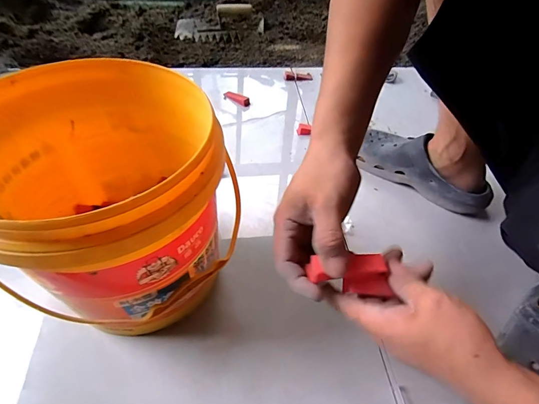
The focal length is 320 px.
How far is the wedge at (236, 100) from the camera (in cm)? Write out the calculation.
Opposite edges: (224, 92), (250, 104)
Real span ~ 6.6 cm
Apparent span = sqrt((250 - 224)**2 + (104 - 92)**2) = 29 px
Distance = focal length * real span / apparent span = 320 * 6.6 / 29 = 72.8 cm
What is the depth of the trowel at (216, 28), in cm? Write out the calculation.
Opposite edges: (176, 24), (264, 21)
Real span ~ 27.9 cm
Apparent span = sqrt((264 - 176)**2 + (24 - 21)**2) = 88 px
Distance = focal length * real span / apparent span = 320 * 27.9 / 88 = 101.5 cm
